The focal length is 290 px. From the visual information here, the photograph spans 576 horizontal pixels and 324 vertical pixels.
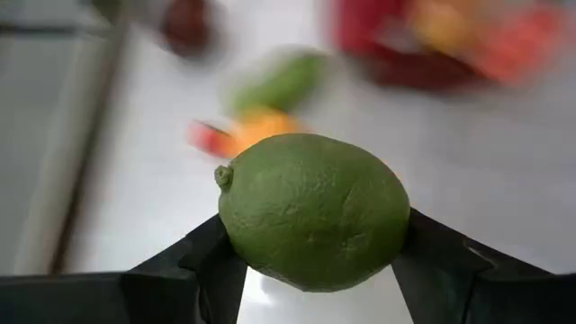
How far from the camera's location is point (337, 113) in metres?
0.322

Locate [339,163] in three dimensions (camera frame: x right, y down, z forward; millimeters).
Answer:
(13, 0, 79)

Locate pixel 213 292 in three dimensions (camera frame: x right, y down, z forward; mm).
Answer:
(-18, 29, 66)

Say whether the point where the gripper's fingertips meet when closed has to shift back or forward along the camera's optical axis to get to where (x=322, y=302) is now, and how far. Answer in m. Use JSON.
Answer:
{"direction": "forward", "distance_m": 0.165}

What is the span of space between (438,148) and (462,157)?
0.025 meters

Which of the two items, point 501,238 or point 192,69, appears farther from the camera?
point 192,69

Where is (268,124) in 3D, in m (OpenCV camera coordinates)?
(-0.021, -0.037, 0.272)

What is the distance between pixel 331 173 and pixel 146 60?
347 mm

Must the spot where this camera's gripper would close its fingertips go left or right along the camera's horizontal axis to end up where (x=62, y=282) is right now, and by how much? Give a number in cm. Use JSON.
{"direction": "left", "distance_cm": 3.8}

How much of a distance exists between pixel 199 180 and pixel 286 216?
0.252m

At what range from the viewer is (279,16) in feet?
1.165

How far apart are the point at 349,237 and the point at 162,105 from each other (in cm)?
31.2

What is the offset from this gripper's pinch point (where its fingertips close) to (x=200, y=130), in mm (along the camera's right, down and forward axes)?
(-101, -54, 182)

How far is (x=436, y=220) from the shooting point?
291mm

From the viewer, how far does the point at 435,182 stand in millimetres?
300

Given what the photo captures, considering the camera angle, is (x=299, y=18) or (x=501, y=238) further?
(x=299, y=18)

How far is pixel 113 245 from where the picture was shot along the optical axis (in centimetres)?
29.2

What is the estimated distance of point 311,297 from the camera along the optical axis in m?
0.276

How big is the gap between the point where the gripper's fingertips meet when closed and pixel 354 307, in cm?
20.6

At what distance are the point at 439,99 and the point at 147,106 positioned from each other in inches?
12.94

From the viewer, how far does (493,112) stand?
0.318m

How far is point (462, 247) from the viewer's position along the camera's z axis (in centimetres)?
6.8

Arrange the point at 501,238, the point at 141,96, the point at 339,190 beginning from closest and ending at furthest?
the point at 339,190 → the point at 501,238 → the point at 141,96

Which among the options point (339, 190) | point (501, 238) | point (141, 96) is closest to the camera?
point (339, 190)

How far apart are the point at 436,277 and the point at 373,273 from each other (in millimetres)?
16

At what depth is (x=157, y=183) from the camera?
0.307 meters

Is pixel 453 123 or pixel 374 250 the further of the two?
pixel 453 123
